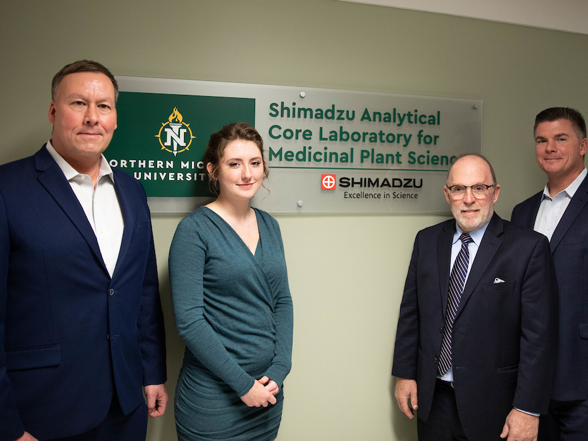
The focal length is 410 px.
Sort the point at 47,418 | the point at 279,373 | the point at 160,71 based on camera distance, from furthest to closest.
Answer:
the point at 160,71, the point at 279,373, the point at 47,418

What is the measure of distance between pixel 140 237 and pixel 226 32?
1.09 metres

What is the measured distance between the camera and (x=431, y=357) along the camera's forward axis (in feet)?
5.71

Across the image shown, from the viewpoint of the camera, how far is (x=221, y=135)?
1.70m

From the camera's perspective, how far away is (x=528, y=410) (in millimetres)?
1573

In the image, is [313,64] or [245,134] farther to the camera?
[313,64]

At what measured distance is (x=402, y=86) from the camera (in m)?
2.17

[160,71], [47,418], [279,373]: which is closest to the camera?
[47,418]

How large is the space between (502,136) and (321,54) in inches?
44.3

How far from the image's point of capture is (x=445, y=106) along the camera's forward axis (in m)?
2.19

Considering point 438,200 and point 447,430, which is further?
point 438,200

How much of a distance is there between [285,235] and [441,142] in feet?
3.25

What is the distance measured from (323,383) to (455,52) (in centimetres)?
191

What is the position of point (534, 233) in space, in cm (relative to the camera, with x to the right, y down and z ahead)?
(101, 6, 168)

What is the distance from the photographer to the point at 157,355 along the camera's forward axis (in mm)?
1651

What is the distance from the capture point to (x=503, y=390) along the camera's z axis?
5.36ft

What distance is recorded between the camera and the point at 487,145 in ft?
7.45

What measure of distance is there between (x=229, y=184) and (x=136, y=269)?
0.47 m

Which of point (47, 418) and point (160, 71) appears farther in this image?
point (160, 71)

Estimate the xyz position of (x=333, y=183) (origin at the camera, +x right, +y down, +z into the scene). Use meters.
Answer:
(0.20, -0.19, 2.09)

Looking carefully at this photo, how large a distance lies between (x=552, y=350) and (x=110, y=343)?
167 centimetres

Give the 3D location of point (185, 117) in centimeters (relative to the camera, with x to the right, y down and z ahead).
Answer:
(-51, -48, 194)

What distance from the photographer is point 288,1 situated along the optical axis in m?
2.03
